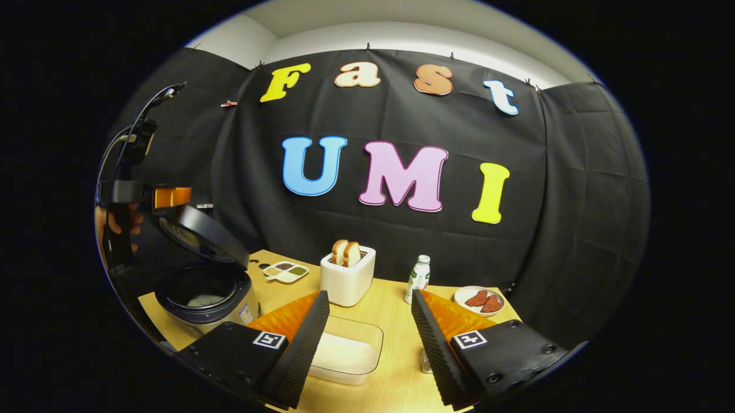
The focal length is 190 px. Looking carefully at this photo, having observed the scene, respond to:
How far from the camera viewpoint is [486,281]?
0.751 meters

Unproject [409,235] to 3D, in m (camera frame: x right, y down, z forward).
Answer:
(0.183, 0.146, 0.796)

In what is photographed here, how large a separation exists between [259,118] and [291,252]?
2.886 ft

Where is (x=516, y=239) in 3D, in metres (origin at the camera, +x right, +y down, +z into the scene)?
(0.751, 0.190, 0.713)

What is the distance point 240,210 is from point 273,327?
953mm

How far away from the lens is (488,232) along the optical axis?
2.416 feet

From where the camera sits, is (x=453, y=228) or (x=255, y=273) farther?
(x=453, y=228)

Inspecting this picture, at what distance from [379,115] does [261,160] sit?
64.4 cm

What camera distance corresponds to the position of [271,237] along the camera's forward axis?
839mm

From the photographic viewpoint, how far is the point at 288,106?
0.816 metres

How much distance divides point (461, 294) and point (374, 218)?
1.701ft

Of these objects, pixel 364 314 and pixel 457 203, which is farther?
pixel 457 203

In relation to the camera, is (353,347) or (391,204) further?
(391,204)

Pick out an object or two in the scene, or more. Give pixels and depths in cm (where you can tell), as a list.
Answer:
- toaster (347, 278): 50.5 cm
- wooden table (394, 322): 46.2 cm
- cooker lid (201, 235)
- small bottle (417, 278): 55.2 cm

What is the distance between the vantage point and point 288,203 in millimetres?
854

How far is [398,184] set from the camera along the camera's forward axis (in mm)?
787

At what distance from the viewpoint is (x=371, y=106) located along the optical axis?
2.536 feet

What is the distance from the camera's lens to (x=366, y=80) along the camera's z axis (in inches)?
30.27
